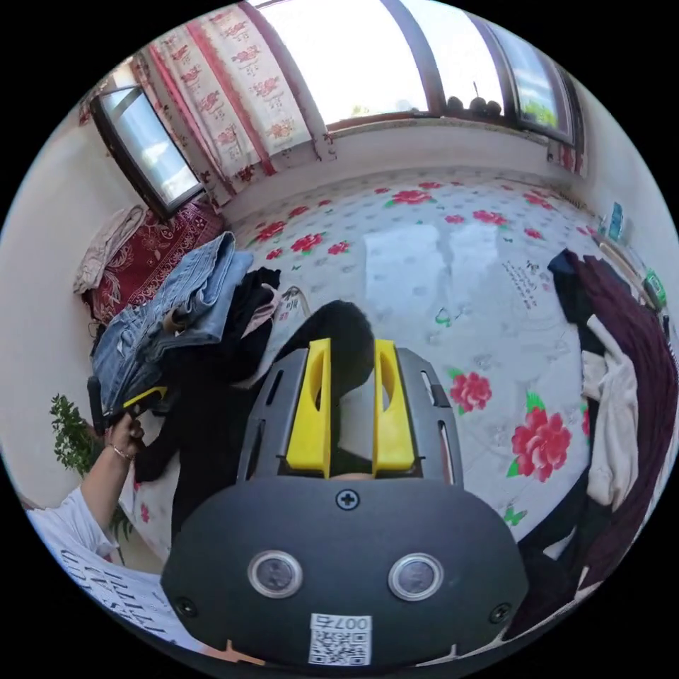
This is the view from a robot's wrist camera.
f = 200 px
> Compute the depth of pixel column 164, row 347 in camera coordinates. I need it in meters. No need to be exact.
I'd say 0.31 meters.
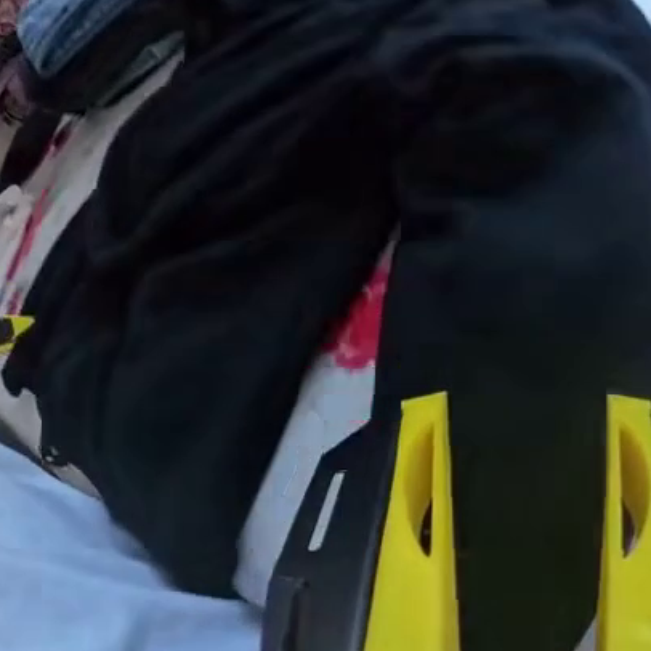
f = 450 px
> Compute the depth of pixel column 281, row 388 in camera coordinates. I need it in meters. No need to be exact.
I'd say 0.28 meters.
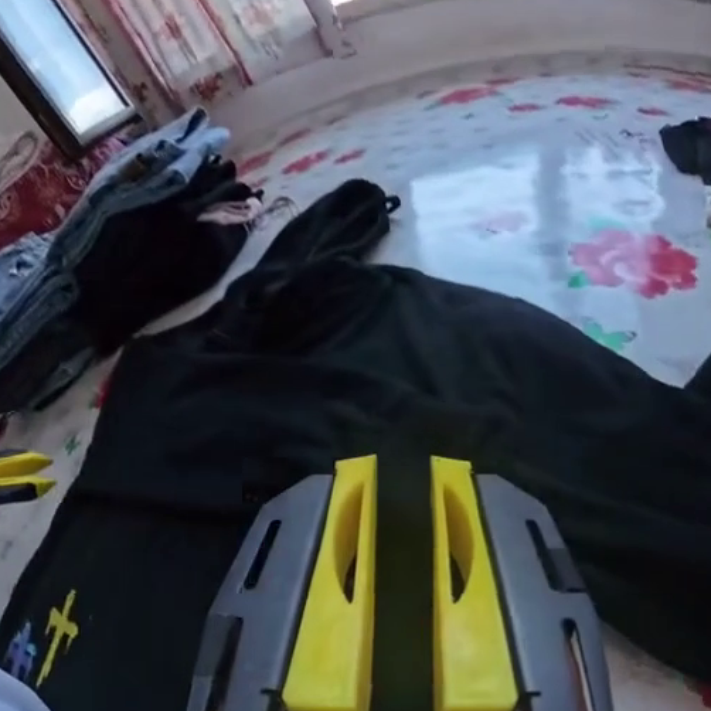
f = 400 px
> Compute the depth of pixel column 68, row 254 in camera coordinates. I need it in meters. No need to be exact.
I'd say 0.63 meters.
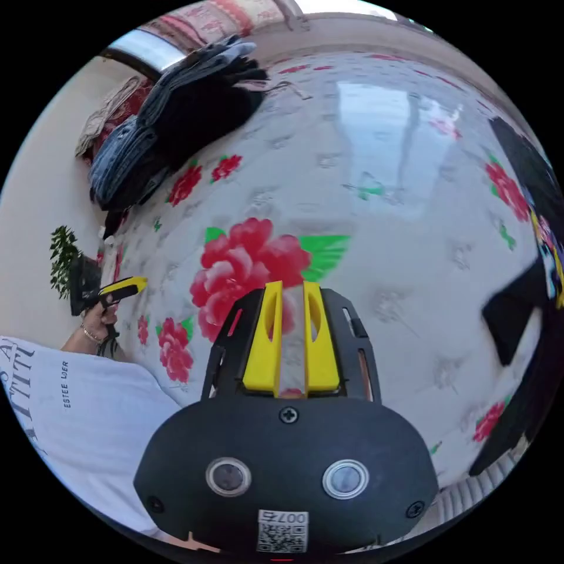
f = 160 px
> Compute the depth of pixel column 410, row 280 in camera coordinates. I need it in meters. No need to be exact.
I'd say 0.15 meters.
